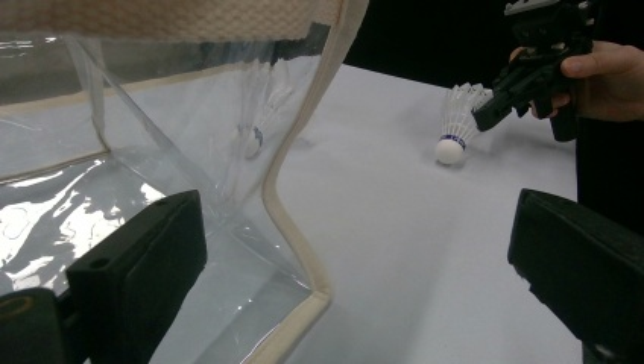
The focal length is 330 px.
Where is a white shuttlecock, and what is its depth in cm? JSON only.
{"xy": [465, 96], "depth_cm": 33.8}
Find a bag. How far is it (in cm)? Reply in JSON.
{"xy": [97, 96], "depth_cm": 25.9}
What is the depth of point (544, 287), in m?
0.077
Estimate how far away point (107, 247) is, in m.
0.061
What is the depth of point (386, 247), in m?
0.216
